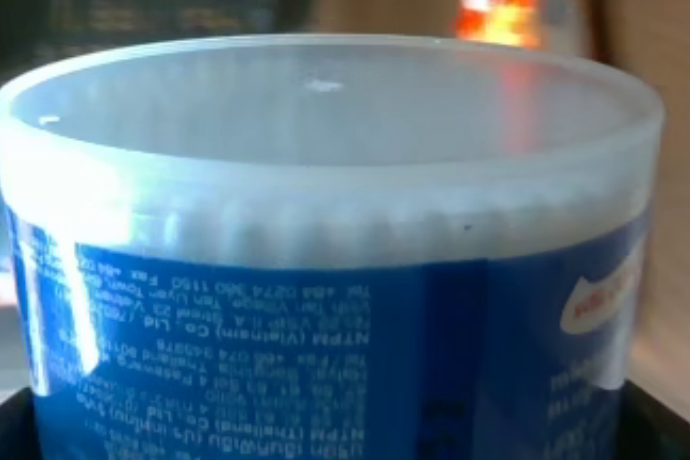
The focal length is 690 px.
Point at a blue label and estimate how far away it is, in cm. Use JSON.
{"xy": [307, 420], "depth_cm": 6.2}
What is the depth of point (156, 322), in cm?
6.2
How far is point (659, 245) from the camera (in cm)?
22.9
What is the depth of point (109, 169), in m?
0.061
